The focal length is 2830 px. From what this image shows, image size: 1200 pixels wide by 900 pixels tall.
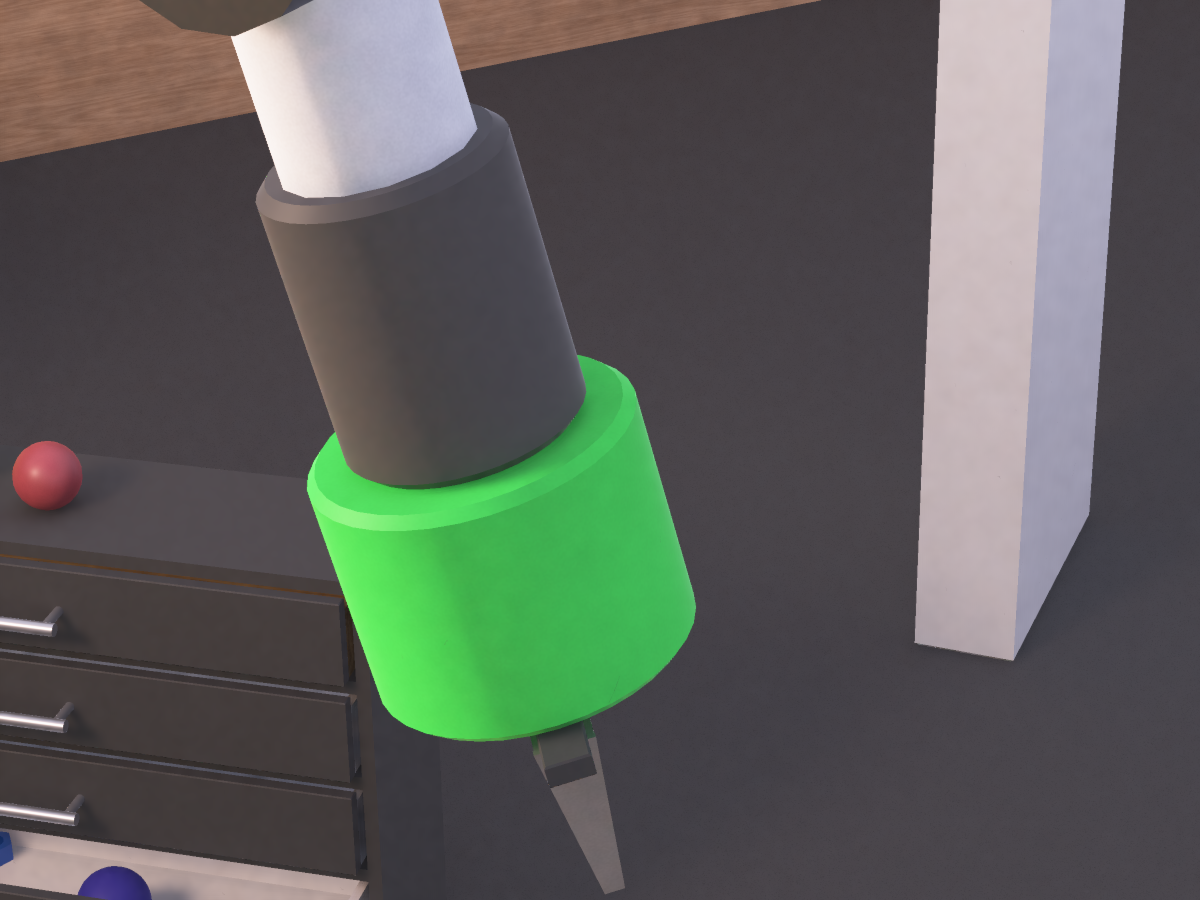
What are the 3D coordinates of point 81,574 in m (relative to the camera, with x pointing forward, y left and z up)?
(2.267, 0.415, -0.100)

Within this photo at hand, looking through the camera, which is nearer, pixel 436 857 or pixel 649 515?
pixel 649 515

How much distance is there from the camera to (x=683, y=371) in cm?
366.2

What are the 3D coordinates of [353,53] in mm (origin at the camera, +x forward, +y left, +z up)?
(604, 53, 85)

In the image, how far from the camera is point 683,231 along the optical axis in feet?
13.425

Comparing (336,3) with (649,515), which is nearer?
(336,3)

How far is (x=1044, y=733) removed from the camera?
2.869m

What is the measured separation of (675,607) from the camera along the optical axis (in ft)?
2.218

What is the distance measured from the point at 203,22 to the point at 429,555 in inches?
5.16

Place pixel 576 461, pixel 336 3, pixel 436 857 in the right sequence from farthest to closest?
pixel 436 857 > pixel 576 461 > pixel 336 3

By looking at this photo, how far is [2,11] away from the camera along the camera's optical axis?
4.298m

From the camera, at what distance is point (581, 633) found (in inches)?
25.77

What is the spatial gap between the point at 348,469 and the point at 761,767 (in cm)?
218.4

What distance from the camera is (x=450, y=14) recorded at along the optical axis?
4693 millimetres

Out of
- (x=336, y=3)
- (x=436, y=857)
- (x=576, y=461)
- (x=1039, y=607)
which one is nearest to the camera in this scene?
(x=336, y=3)

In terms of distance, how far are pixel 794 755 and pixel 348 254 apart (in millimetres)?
2261

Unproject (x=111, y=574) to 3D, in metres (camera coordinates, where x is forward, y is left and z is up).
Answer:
(2.265, 0.391, -0.100)

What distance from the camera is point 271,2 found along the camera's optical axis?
0.584 meters

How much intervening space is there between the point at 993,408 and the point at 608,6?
2131 millimetres

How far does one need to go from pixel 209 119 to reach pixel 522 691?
3.977 m

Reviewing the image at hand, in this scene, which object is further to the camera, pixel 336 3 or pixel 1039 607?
pixel 1039 607

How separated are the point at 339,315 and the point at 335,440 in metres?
0.063

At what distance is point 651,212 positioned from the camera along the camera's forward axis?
4160 mm
